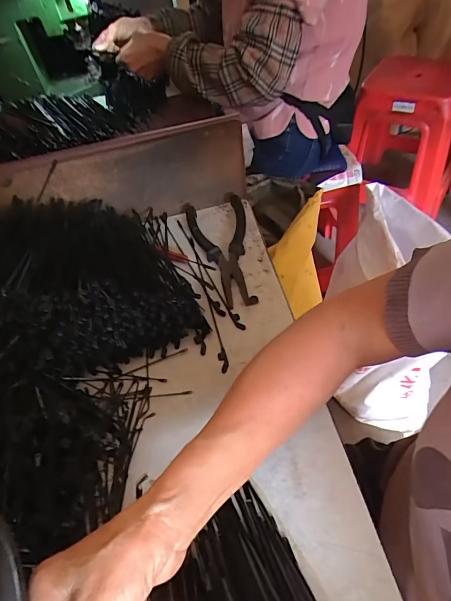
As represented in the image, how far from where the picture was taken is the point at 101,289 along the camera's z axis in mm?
380

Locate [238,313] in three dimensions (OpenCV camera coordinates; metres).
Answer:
(0.014, 0.015, 0.428)

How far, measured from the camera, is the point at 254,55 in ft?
2.201

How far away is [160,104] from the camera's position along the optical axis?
0.779 metres

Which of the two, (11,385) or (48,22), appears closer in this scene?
(11,385)

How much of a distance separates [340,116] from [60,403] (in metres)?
0.875

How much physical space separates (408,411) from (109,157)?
95.7cm

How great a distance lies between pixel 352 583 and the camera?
27.2 cm

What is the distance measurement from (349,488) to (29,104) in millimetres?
827

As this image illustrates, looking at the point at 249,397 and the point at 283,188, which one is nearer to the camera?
the point at 249,397

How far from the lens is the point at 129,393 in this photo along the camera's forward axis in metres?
0.378

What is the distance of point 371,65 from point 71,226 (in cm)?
125.0

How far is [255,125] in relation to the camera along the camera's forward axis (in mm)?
882

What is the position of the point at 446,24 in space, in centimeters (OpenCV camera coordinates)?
(85.0, -106.4, 148.8)

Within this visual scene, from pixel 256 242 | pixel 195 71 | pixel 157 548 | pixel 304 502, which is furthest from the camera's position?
pixel 195 71

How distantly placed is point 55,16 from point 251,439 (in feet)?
2.792

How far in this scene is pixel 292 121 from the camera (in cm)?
84.4

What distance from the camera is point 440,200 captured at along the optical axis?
1513 mm

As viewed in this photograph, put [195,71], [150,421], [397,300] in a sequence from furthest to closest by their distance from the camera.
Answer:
[195,71] > [150,421] > [397,300]

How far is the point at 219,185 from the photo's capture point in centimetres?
53.8

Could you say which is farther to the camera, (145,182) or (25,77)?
(25,77)

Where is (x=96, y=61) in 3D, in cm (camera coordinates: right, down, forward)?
(-28.1, -52.1, 84.4)

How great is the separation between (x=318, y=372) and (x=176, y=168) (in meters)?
0.337
